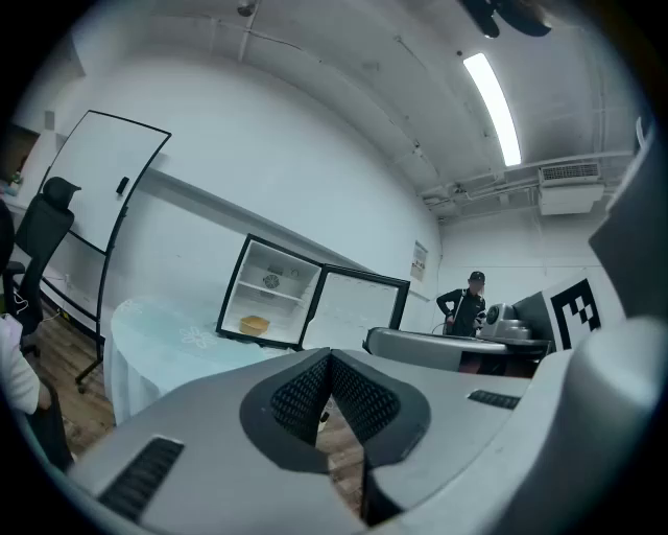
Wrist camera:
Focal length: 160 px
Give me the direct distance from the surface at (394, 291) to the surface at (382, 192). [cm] 162.3cm
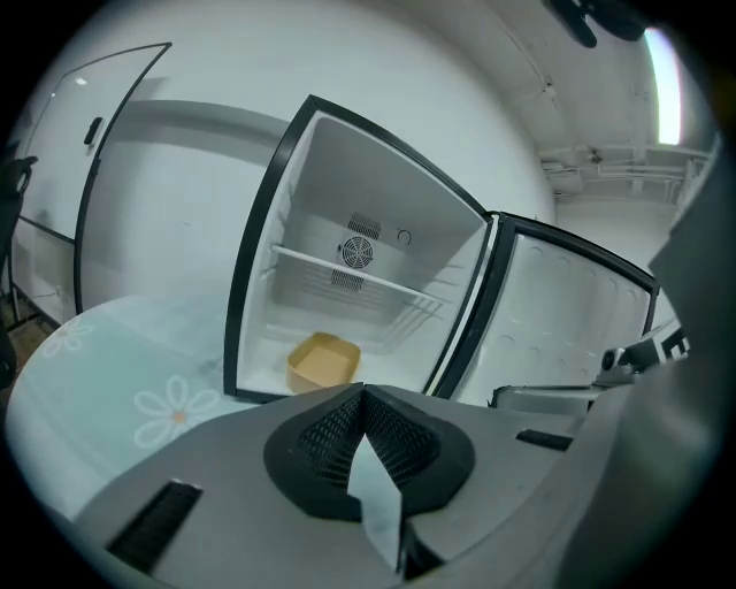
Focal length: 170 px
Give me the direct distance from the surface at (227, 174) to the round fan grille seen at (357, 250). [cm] 63.8cm
